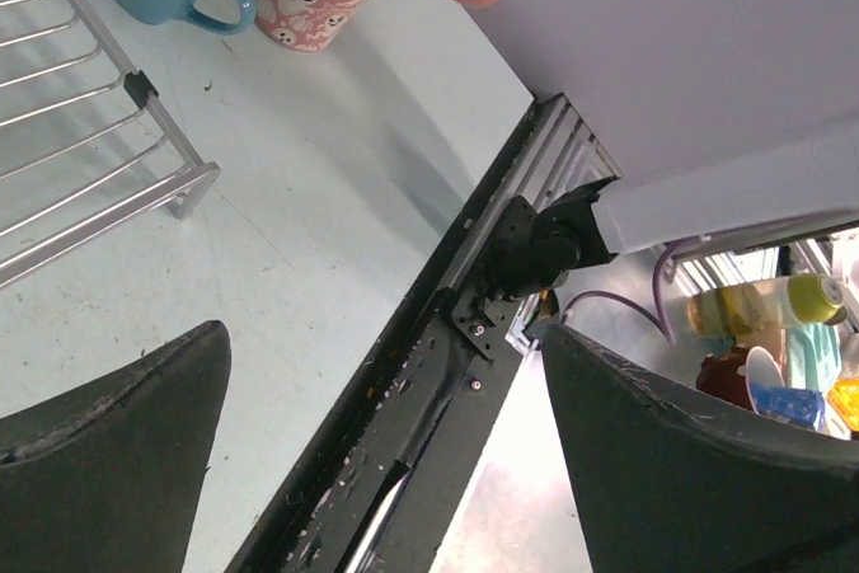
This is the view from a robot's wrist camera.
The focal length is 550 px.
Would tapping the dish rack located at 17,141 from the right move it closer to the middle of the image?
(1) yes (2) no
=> 2
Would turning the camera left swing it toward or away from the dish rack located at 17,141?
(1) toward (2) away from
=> 1
